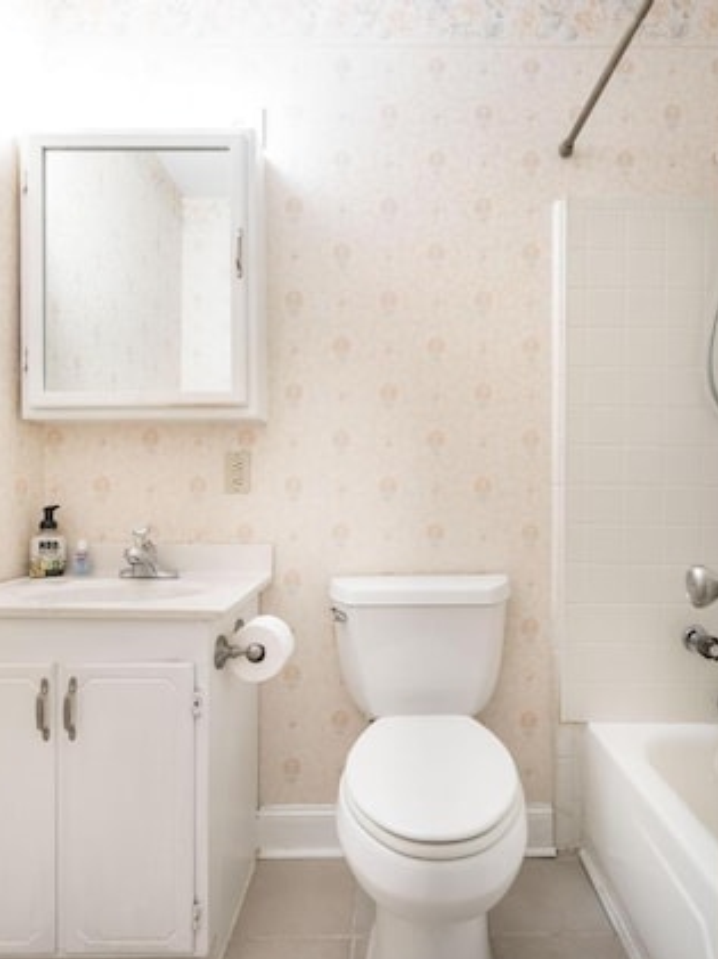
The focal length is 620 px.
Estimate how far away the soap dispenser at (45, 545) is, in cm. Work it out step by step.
Edge pixels: (49, 504), (46, 578)
Real span ≈ 19.0 cm
Apparent span = √((49 - 46)² + (578 - 504)²) = 74 px
Depth = focal length · real span / apparent span = 620 · 19.0 / 74 = 159.2 cm
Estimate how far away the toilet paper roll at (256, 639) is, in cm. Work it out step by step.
Edge pixels: (261, 615), (261, 684)
Real span ≈ 14.7 cm
Apparent span = 684 - 615 = 69 px
Depth = focal length · real span / apparent span = 620 · 14.7 / 69 = 132.1 cm
